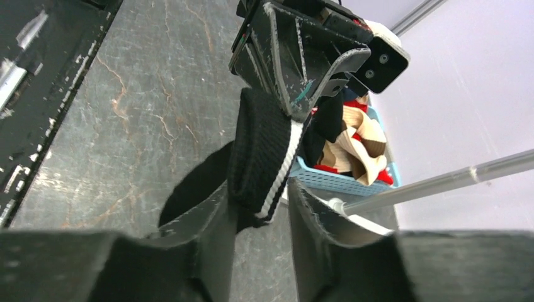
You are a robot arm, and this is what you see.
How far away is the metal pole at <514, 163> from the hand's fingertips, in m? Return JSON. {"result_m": 0.331}
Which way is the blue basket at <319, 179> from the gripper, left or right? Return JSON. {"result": "right"}
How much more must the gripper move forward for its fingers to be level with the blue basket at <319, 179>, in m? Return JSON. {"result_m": 0.185}
